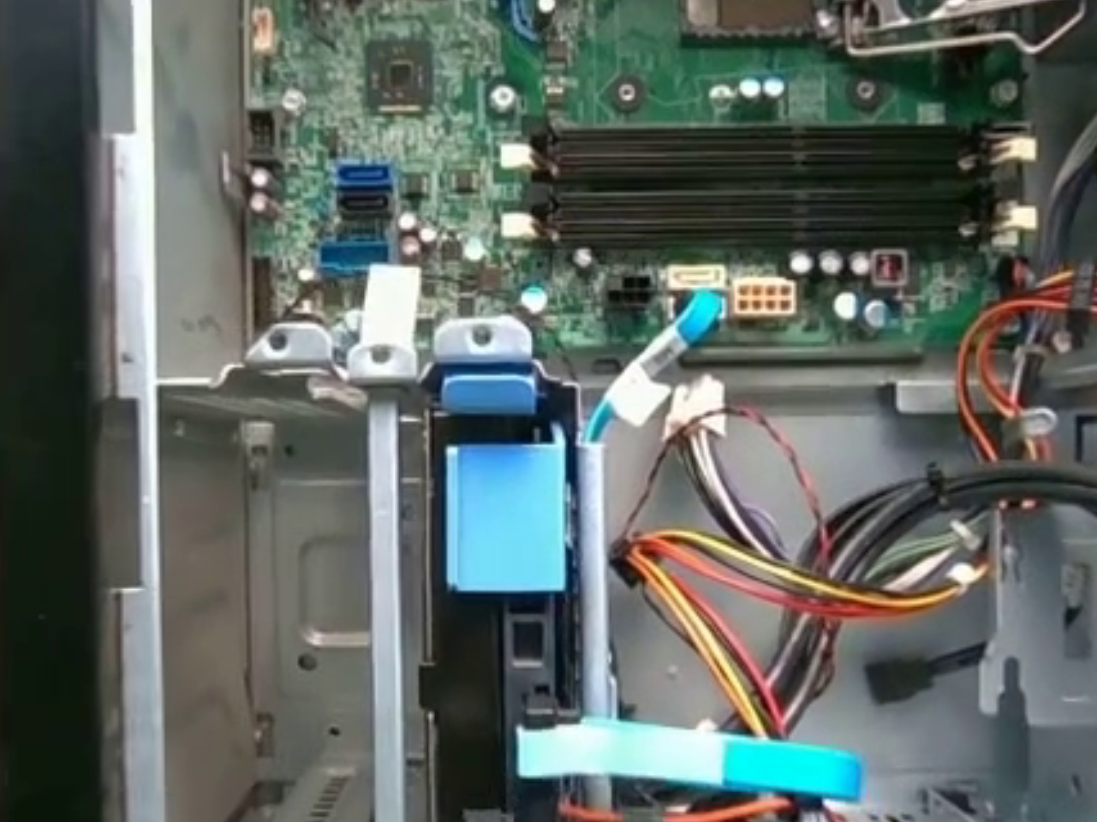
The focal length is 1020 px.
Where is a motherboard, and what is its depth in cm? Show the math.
Position in the image: (556, 78)
Endpoints: (250, 98), (1021, 98)
Size in the image = 1021 - 250 = 771 px
Physical size: about 24.4 cm
Distance from the camera = focal length * physical size / size in the image = 1020 * 24.4 / 771 = 32.3 cm
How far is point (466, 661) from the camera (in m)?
0.185
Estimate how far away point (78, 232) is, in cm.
16.5
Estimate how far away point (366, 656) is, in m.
0.337
